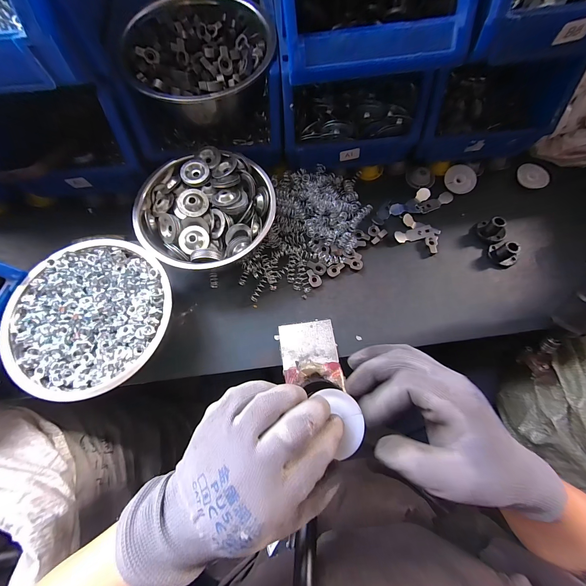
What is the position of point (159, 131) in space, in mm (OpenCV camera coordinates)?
(-209, -252, 410)

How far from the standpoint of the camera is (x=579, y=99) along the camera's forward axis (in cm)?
41.3

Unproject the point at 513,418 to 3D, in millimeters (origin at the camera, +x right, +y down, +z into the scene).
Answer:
(393, 225, 467)

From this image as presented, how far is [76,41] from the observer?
0.904ft

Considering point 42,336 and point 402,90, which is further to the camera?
point 402,90

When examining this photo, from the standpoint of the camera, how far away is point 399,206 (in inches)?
16.99

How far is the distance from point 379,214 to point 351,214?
0.053 m

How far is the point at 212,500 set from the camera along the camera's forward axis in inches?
6.05

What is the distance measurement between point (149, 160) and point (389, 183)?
0.380 metres

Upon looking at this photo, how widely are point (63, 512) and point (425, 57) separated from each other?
25.81 inches

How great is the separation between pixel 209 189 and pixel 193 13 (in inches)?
10.09

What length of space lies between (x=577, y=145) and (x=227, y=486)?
0.683 m

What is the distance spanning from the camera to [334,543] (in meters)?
0.289

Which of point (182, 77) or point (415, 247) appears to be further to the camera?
point (415, 247)

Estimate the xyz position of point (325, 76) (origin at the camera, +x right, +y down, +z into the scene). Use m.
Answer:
(0.037, -0.247, 0.298)

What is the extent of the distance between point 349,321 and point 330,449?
21.8 cm

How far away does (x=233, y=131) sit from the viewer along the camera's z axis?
432 mm

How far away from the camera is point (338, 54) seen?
286 mm

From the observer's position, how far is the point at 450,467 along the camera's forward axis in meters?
0.165

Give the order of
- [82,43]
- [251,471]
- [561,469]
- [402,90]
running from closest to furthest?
[251,471] < [82,43] < [402,90] < [561,469]

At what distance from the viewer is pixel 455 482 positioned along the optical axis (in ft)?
0.539

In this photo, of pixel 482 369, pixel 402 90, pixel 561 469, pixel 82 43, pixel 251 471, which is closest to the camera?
pixel 251 471
